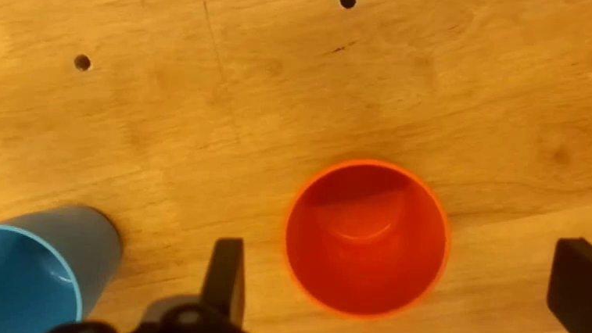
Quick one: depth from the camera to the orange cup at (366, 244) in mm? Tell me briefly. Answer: Roughly 349 mm.
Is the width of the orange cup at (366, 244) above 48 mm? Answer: yes
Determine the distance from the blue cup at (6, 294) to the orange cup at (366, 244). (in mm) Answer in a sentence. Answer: They're about 215 mm apart.
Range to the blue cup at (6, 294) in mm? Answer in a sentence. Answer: The depth is 338 mm.
